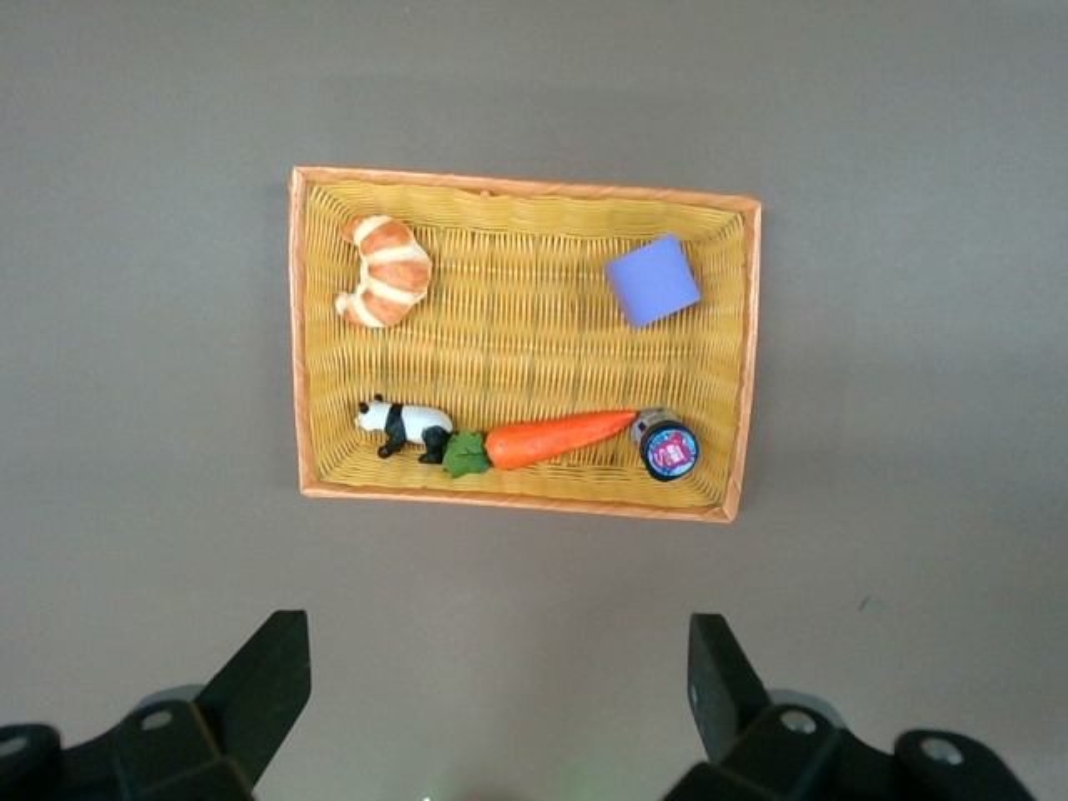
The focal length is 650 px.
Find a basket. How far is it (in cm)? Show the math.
Position in the image: (521, 334)
Edge pixels: (292, 329), (753, 358)
Size in the image = √((753 − 292)² + (358 − 329)²) = 462 px
Physical size ≈ 39.9 cm
Distance from the camera = focal length × physical size / size in the image = 650 × 39.9 / 462 = 56.1 cm
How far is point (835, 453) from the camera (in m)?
0.639
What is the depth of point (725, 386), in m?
0.585
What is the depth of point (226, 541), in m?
0.653
